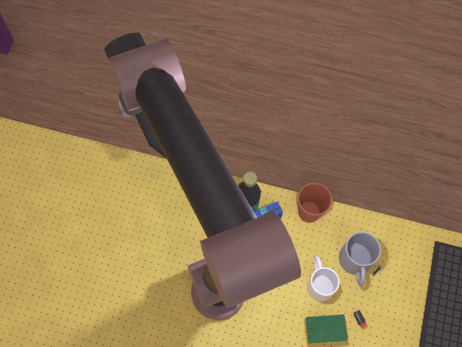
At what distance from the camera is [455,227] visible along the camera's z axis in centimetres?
250.7

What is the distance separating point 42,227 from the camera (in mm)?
1641

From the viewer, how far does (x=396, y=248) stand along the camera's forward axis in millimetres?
1644

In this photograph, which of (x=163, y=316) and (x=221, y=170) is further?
(x=163, y=316)

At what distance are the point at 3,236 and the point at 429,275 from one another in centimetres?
106.7

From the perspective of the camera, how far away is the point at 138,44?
1405 millimetres

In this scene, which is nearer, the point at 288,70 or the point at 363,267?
the point at 363,267

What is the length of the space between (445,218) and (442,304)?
1.003m

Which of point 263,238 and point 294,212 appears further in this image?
point 294,212

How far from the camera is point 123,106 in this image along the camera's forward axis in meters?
1.274

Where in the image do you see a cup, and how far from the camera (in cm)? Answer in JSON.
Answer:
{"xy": [313, 202], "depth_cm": 167.5}

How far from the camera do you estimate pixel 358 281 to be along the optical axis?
1.574m

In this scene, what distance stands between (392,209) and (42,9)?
169.6cm

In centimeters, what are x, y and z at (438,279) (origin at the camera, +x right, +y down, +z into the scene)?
(50.9, 26.0, 160.0)

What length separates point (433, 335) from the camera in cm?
155.3

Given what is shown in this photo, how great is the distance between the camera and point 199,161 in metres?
0.973

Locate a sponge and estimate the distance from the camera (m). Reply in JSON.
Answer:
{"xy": [325, 329], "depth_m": 1.533}

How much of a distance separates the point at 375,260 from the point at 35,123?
63.46 inches

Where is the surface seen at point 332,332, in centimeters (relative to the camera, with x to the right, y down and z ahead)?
(23.8, 37.2, 153.1)
